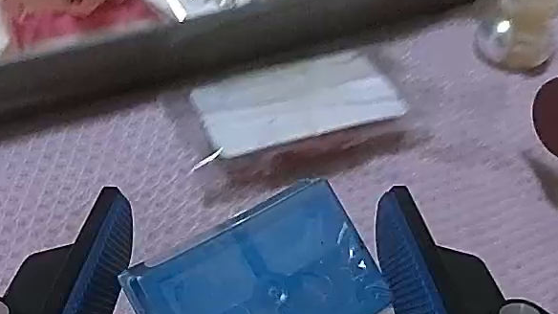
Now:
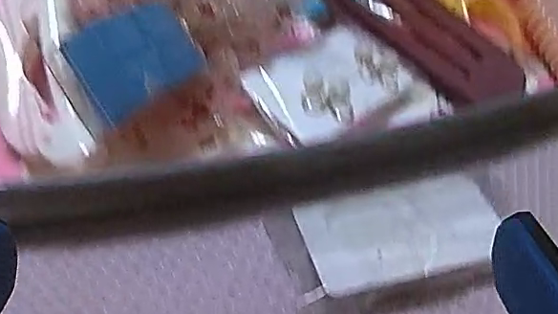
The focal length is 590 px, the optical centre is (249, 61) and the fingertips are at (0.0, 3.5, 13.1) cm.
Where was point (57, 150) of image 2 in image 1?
out of view
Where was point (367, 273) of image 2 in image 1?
[261, 137]
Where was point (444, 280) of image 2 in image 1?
[339, 140]
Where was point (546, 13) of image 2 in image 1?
out of view
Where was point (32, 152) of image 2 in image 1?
out of view
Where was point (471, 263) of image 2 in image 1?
[366, 124]
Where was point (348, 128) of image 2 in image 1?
[231, 8]
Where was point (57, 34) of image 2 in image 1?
out of view
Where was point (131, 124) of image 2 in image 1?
[36, 24]
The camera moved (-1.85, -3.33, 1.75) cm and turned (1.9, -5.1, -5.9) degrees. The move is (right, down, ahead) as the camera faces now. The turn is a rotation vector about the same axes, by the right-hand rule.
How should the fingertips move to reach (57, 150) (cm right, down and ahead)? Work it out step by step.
Match in image 1: out of view, so can't triangulate
Depth by eye ≈ 17.5 cm
Right of the camera ≈ -5.9 cm
Down from the camera ≈ 2.8 cm
Offset = (right, down, depth) - fingertips = (-5.9, 2.8, 17.5) - (0.0, 3.5, 13.1) = (-5.9, -0.7, 4.4) cm
Is that point where the fingertips would close? no
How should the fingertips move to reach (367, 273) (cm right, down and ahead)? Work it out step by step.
Match in image 1: (261, 137)
Lens distortion: too large to triangulate
Depth by eye ≈ 16.8 cm
Right of the camera ≈ 3.6 cm
Down from the camera ≈ 6.4 cm
Offset = (right, down, depth) - fingertips = (3.6, 6.4, 16.8) - (0.0, 3.5, 13.1) = (3.6, 2.9, 3.7) cm
Is that point where the fingertips would close? no
